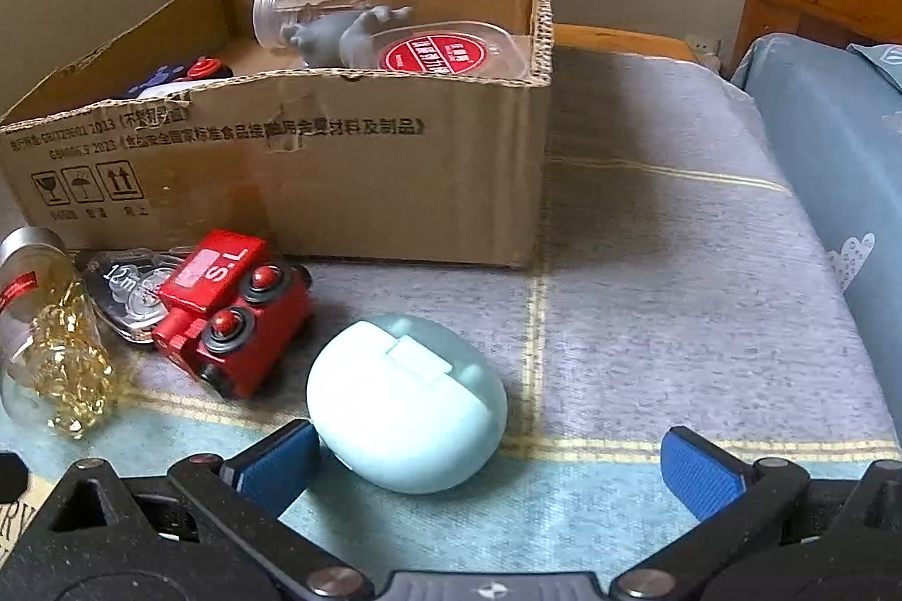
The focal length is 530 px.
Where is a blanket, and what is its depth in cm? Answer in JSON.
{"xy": [652, 317], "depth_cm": 18.6}
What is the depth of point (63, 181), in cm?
16.3
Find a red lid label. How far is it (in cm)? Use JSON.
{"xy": [451, 52], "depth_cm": 20.4}
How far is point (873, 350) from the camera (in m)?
0.471
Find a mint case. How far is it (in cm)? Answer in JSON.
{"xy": [408, 401], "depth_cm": 12.1}
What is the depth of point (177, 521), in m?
0.079
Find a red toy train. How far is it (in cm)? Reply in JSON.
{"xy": [234, 309], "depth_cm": 14.8}
